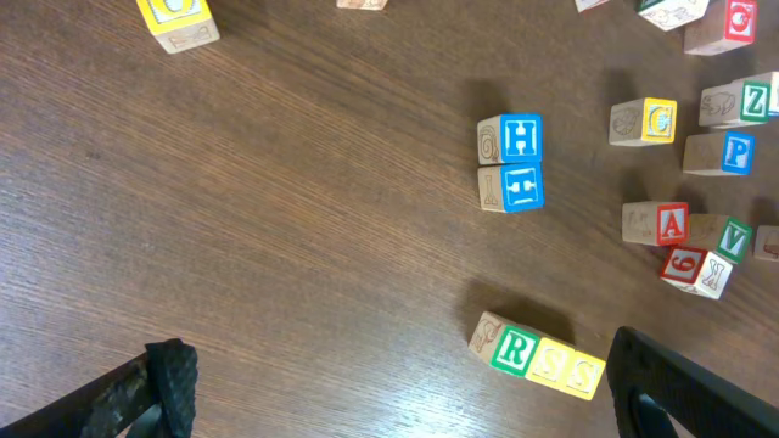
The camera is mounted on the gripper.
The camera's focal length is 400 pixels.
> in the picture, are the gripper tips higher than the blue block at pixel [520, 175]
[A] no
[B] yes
[A] no
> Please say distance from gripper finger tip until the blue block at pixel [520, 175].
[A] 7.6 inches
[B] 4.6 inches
[A] 7.6 inches
